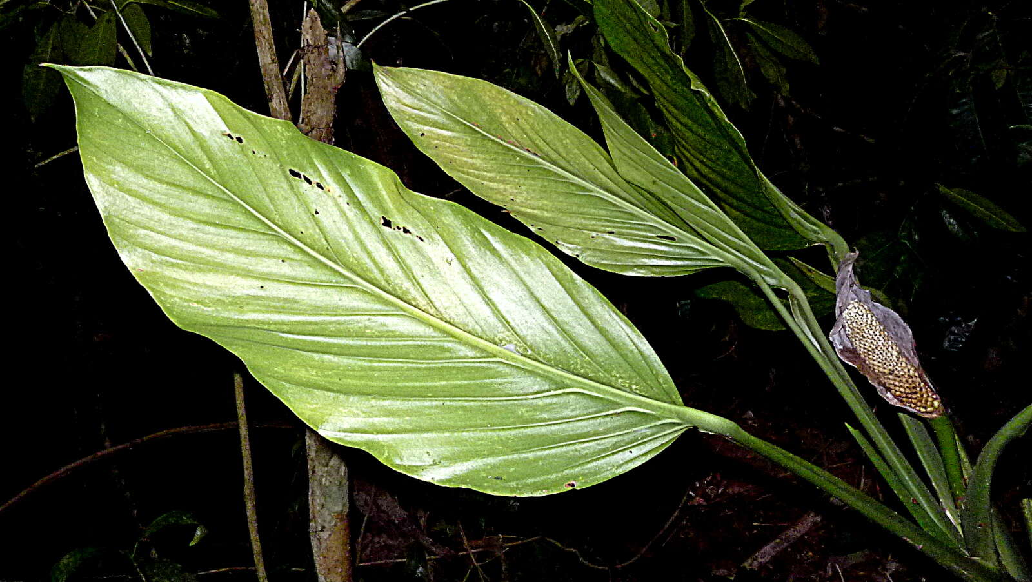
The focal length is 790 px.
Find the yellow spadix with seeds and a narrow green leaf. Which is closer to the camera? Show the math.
Yellow spadix with seeds: pixel (880, 346), depth ~ 50.5 cm
Narrow green leaf: pixel (369, 294), depth ~ 44.9 cm
Depths: 44.9 < 50.5
Answer: narrow green leaf
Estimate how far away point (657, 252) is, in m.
0.571
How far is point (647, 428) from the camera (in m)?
0.511
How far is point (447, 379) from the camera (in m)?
0.464
